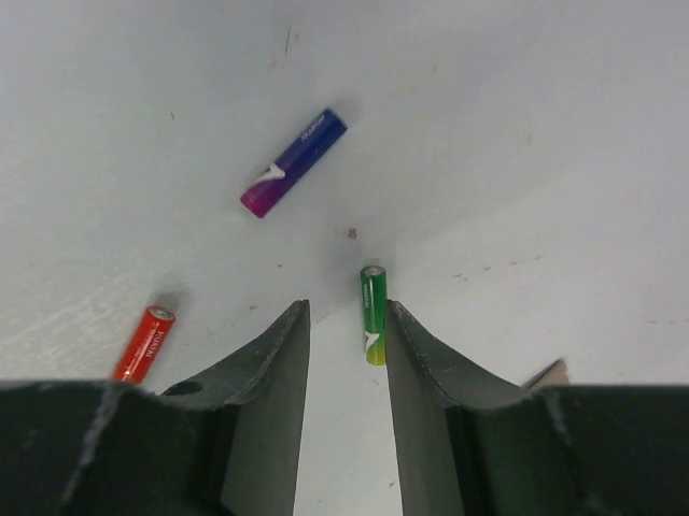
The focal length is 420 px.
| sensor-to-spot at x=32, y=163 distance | 12.0cm |
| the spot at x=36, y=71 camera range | 11.3cm |
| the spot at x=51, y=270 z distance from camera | 13.1cm |
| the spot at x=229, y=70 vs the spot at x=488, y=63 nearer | The spot at x=229, y=70 |
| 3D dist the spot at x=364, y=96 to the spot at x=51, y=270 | 11.7cm |
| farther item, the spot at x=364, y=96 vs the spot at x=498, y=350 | The spot at x=498, y=350 |
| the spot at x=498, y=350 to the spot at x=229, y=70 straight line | 17.8cm |
